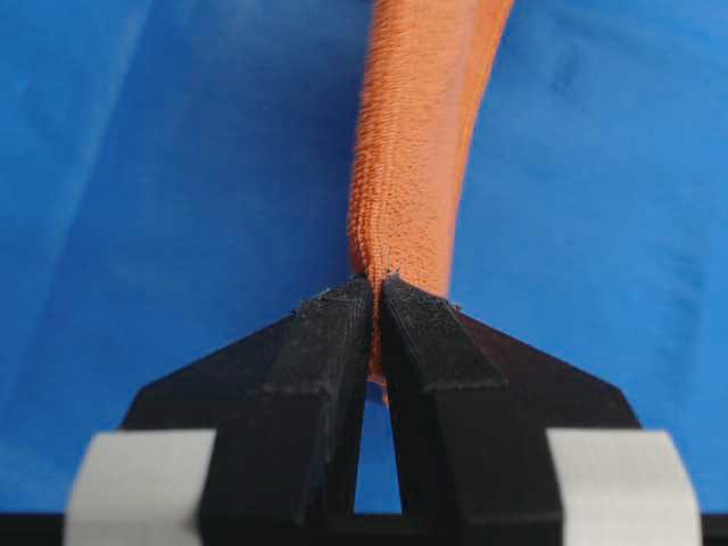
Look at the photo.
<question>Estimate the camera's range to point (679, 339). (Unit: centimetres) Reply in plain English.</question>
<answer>Estimated at 29.7 centimetres.</answer>
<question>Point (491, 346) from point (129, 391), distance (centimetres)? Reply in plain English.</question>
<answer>They're about 21.6 centimetres apart.</answer>
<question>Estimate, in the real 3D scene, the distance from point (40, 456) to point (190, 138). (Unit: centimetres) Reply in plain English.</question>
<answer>~14.1 centimetres</answer>
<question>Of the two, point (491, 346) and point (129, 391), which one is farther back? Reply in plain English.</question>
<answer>It would be point (129, 391).</answer>
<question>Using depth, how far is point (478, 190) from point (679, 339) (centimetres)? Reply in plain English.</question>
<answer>My estimate is 10.3 centimetres.</answer>
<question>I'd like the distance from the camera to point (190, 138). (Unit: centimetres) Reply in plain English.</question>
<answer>Approximately 30.8 centimetres.</answer>
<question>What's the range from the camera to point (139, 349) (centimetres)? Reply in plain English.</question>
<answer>The camera is 28.7 centimetres from point (139, 349).</answer>
